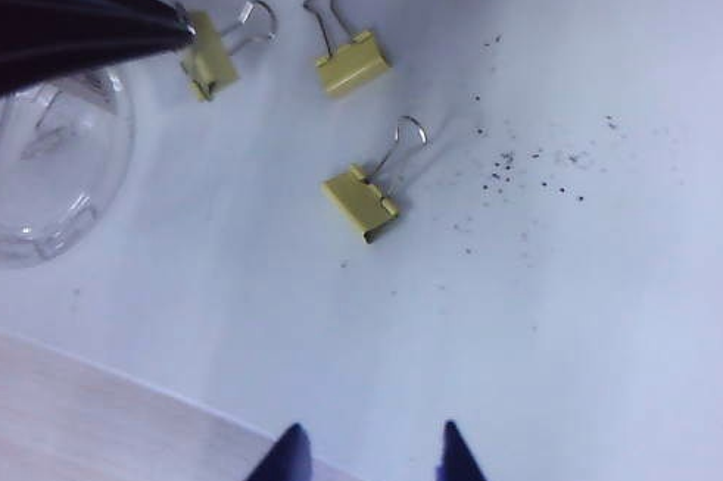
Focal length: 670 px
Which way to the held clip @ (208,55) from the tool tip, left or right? Going by the photo, left.
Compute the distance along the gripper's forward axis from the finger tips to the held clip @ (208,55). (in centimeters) 14 cm forward.
